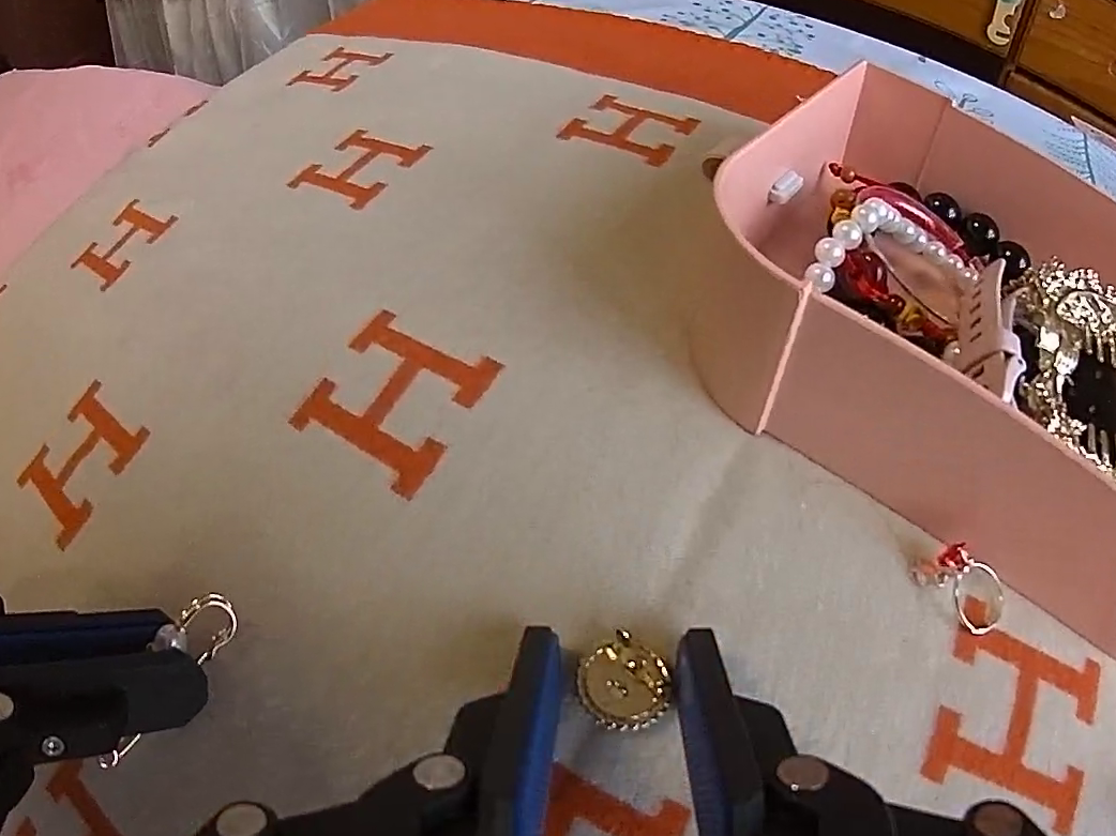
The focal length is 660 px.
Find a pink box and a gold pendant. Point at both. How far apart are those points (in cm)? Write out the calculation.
Pink box: at (802, 370), depth ≈ 13.4 cm
Gold pendant: at (623, 688), depth ≈ 12.2 cm
Difference in the image plane ≈ 7.4 cm
Depth difference = 13.4 − 12.2 = 1.2 cm
Total distance = √(difference in the image plane² + depth difference²) = √(7.4² + 1.2²) = 7.5 cm
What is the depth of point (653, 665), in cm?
12.5
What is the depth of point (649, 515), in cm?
14.6
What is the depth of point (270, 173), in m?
0.219
